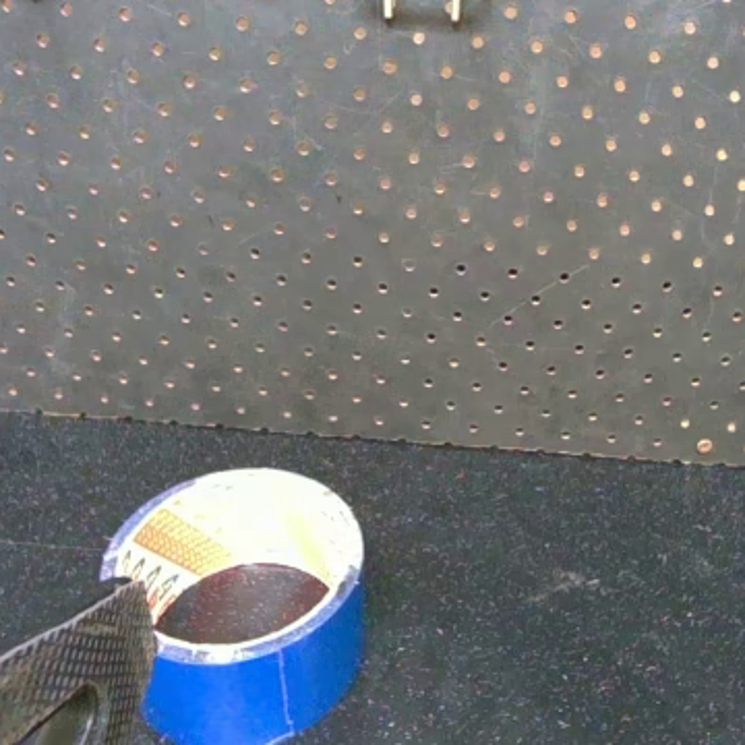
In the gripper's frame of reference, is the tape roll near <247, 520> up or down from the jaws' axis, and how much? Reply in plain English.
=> The up/down offset of the tape roll near <247, 520> from the tool axis, in the gripper's frame, is 11.2 cm down.
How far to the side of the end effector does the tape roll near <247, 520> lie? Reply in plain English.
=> In the left-right direction, the tape roll near <247, 520> is displaced from the claw by 9.4 cm to the left.
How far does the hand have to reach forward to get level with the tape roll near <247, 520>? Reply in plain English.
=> The forward distance from the fingertips along the tool axis to the tape roll near <247, 520> is 14.6 cm.
